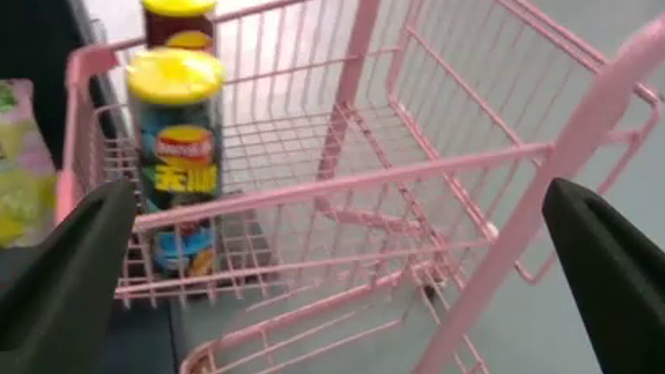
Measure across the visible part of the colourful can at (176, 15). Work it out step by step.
Real size ≈ 5.7 cm
Edge pixels: (143, 14), (208, 16)
Apparent size = √((208 - 143)² + (16 - 14)²) = 65 px
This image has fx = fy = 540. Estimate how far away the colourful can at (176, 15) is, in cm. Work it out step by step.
Depth = focal length × real size / apparent size = 540 × 5.7 / 65 = 47.4 cm
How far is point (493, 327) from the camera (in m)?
1.126
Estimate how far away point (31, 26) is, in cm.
72.6
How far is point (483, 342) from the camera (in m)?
1.100
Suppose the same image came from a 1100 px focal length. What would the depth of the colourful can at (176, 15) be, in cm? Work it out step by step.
Depth = focal length × real size / apparent size = 1100 × 5.7 / 65 = 96.5 cm
